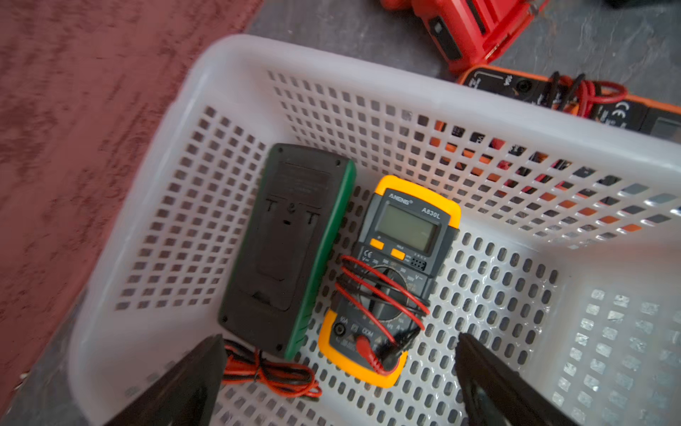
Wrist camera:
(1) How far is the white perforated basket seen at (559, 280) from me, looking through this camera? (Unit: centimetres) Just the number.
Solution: 18.6
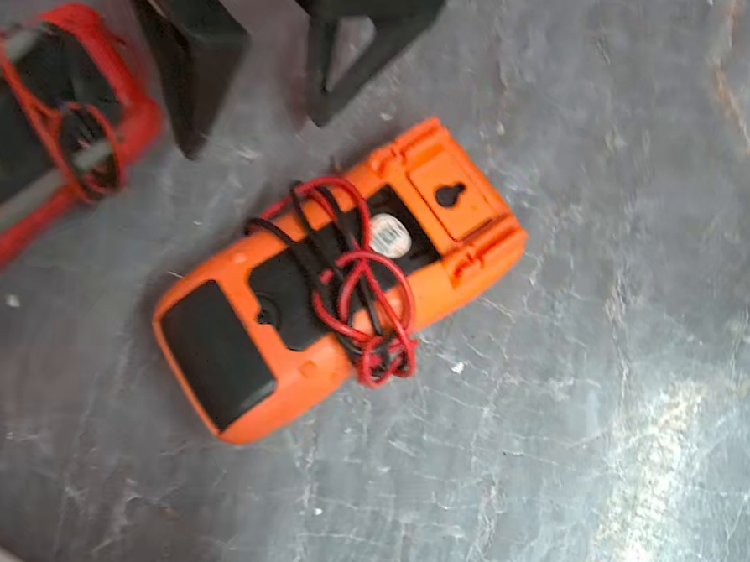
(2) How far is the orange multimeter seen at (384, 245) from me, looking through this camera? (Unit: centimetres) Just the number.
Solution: 26.0
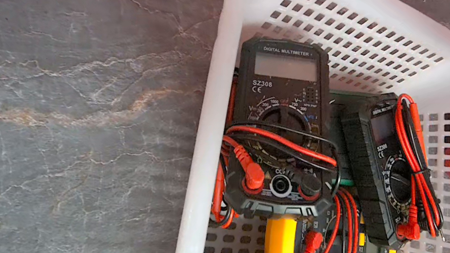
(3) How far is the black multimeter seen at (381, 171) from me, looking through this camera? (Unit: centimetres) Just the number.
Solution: 26.9
